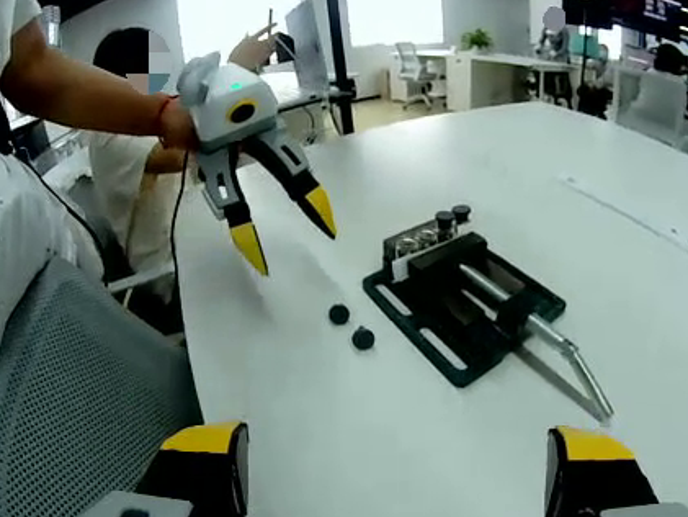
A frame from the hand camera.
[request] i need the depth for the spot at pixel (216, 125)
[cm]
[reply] About 27.2cm from the camera.
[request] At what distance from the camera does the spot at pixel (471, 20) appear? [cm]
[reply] About 436.2cm from the camera.
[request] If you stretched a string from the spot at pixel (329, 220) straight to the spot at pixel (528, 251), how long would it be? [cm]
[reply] 22.6cm or so.
